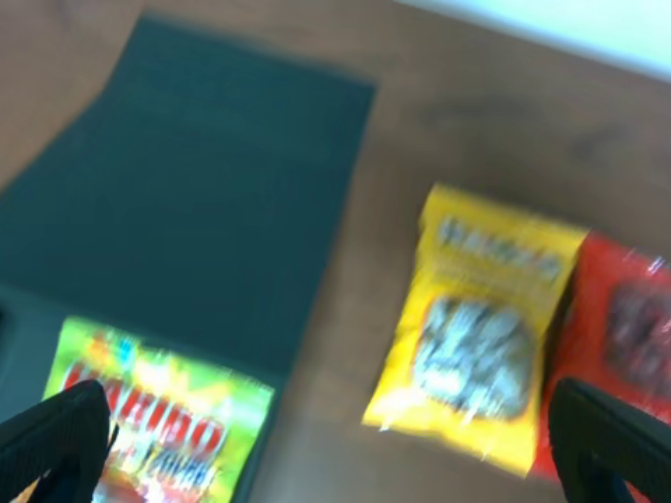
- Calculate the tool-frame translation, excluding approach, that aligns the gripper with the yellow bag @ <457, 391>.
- right 8.7 centimeters, down 13.4 centimeters
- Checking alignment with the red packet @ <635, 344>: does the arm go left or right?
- right
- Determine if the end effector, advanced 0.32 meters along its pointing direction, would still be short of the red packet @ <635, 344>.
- nope
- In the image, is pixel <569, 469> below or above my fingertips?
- below
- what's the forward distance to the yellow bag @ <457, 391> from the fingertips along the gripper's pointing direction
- roughly 15.6 centimeters
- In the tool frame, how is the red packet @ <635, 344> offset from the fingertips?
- right 21.0 centimeters, down 11.3 centimeters, forward 17.9 centimeters
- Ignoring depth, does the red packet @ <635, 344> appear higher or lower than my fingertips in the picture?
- higher
